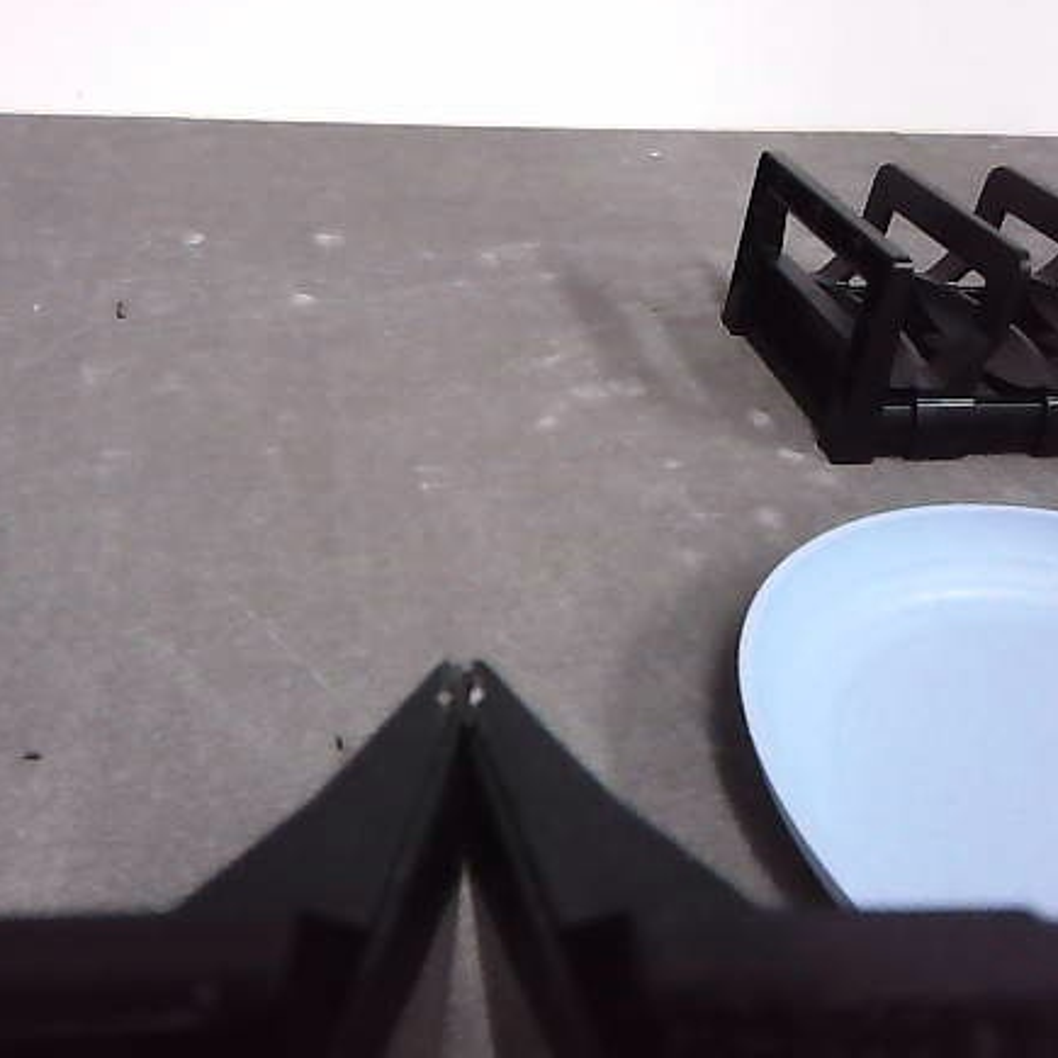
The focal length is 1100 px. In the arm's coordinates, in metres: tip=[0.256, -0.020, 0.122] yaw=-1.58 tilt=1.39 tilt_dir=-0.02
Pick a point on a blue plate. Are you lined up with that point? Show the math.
Blue plate: pixel (1003, 730)
Where the gripper would land if it went straight down: below the picture
Gap right in the picture ≈ 0.148 m
Gap up in the picture ≈ 0.112 m
Picture right, in the arm's axes = (cos(yaw), sin(yaw)) = (cos(-1.58), sin(-1.58)) = (-0.009, -1.000)
Picture up, in the arm's axes = (-sin(yaw), cos(yaw)) = (1.000, -0.009)
Move = gap right * picture right + gap up * picture up = 0.148 * (-0.009, -1.000) + 0.112 * (1.000, -0.009) = (0.111, -0.149) m
New position = tip + move = (0.256, -0.020) + (0.111, -0.149) = (0.367, -0.169) m
Distance to move = sqrt(0.111^2 + (-0.149)^2) = 0.186 m
Lined up (within 0.02 m)? 0.186 >= 0.02, so no
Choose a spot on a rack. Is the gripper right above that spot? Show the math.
Rack: pixel (991, 312)
Where the gripper would land if it went straight down: below the picture
Gap right in the picture ≈ 0.192 m
Gap up in the picture ≈ 0.269 m
Picture right, in the arm's axes = (cos(yaw), sin(yaw)) = (cos(-1.58), sin(-1.58)) = (-0.009, -1.000)
Picture up, in the arm's axes = (-sin(yaw), cos(yaw)) = (1.000, -0.009)
Move = gap right * picture right + gap up * picture up = 0.192 * (-0.009, -1.000) + 0.269 * (1.000, -0.009) = (0.267, -0.194) m
New position = tip + move = (0.256, -0.020) + (0.267, -0.194) = (0.523, -0.214) m
Distance to move = sqrt(0.267^2 + (-0.194)^2) = 0.330 m
Lined up (within 0.02 m)? 0.330 >= 0.02, so no
